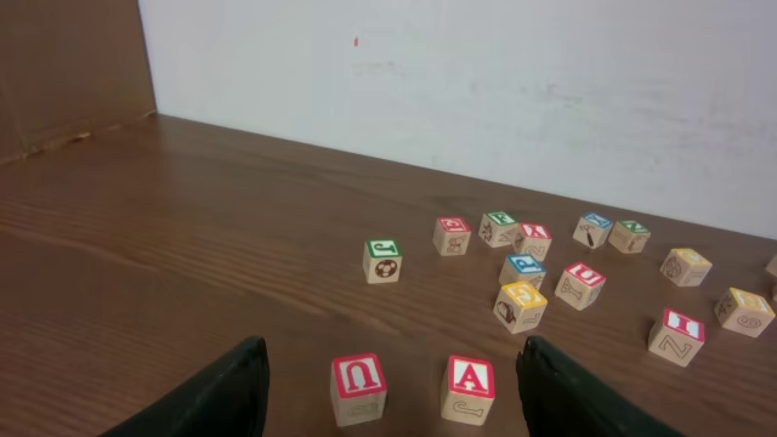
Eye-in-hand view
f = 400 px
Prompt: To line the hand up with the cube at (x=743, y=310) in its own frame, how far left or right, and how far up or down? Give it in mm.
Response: 333 millimeters to the right; 167 millimeters down

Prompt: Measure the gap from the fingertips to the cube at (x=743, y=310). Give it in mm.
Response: 434 millimeters

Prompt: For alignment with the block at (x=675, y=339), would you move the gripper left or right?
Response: right

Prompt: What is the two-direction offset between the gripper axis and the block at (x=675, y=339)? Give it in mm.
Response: 238 millimeters to the right; 162 millimeters down

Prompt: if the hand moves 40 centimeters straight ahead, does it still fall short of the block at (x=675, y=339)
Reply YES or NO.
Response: NO

